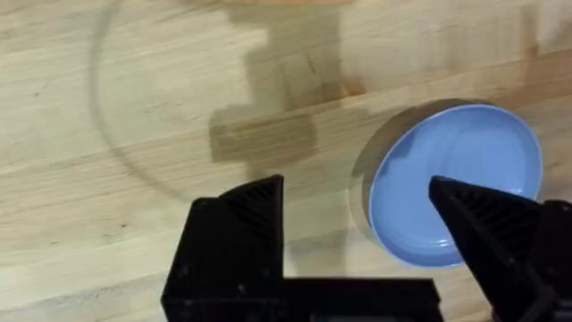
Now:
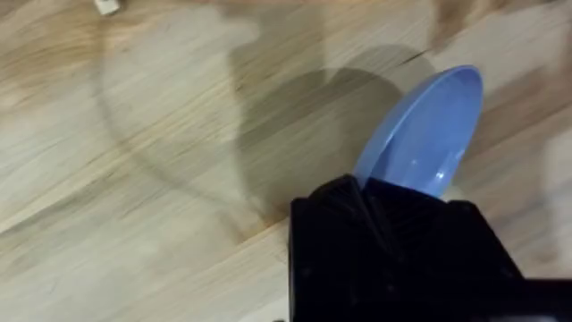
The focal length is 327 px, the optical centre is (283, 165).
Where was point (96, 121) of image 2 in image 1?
out of view
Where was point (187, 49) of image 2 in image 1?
out of view
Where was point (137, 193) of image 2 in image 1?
[179, 14]
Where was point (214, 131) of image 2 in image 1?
out of view
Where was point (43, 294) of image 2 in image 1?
out of view
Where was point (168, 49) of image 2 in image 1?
out of view
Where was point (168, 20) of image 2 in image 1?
out of view
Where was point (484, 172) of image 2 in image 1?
[529, 115]
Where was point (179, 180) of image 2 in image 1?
[235, 14]
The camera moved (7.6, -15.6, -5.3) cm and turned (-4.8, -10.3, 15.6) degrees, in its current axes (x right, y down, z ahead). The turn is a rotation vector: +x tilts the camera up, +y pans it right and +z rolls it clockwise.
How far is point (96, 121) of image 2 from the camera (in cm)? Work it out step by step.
In image 1: out of view, so can't triangulate
Depth ≈ 30.1 cm
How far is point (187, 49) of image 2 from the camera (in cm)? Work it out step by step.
In image 1: out of view, so can't triangulate
Depth ≈ 28.0 cm
